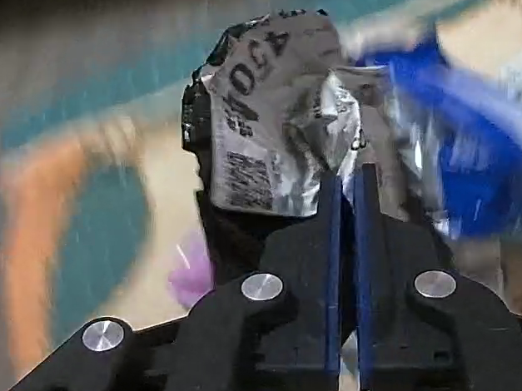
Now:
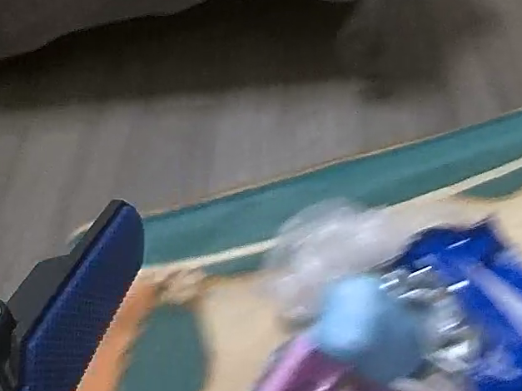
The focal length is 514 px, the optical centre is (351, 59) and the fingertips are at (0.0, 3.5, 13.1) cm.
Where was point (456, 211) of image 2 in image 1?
[400, 38]
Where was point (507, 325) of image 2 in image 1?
[470, 110]
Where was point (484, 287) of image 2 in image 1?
[439, 84]
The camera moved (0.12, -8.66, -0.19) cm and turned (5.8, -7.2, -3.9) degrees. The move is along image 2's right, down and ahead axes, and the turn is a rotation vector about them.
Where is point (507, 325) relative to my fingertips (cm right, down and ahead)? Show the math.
Match in image 1: (470, 110)
Lens distortion: too large to triangulate
Depth: about 23.3 cm
Right of the camera: about 8.1 cm
Down from the camera: about 13.9 cm
Offset = (right, down, depth) - fingertips = (8.1, 13.9, 23.3) - (0.0, 3.5, 13.1) = (8.1, 10.4, 10.2) cm
Between the fingers? no
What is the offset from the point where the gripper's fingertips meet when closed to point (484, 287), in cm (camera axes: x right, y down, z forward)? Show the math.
Match in image 1: (439, 84)
Lens distortion: too large to triangulate
Depth: about 26.1 cm
Right of the camera: about 7.5 cm
Down from the camera: about 12.8 cm
Offset = (right, down, depth) - fingertips = (7.5, 12.8, 26.1) - (0.0, 3.5, 13.1) = (7.5, 9.3, 13.0) cm
Between the fingers? no
